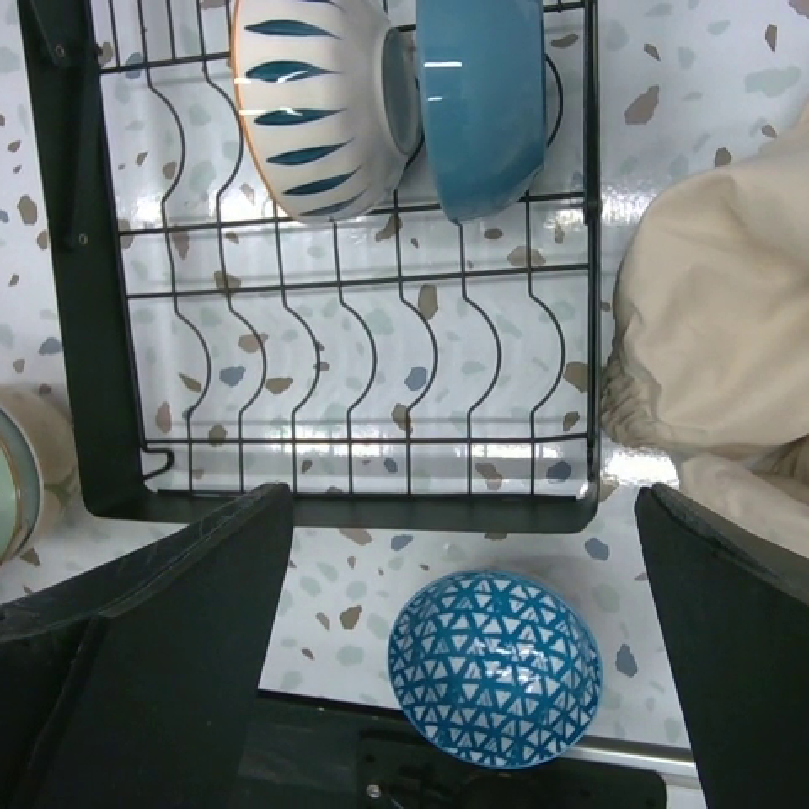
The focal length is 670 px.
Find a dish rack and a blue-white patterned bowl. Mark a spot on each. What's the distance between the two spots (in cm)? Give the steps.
Dish rack: at (393, 363), depth ≈ 39.6 cm
Blue-white patterned bowl: at (494, 664), depth ≈ 40.5 cm
Gap across the image ≈ 19.3 cm
Depth gap = 40.5 − 39.6 = 0.9 cm
Straight-line distance = √(gap across the image² + depth gap²) = √(19.3² + 0.9²) = 19.3 cm
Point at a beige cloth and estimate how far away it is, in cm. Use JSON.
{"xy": [804, 290], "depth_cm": 28.5}
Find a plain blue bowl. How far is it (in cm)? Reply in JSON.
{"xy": [479, 46], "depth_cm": 24.6}
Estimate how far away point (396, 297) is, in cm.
38.8
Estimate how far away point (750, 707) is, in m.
0.090
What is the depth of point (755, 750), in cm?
8.8
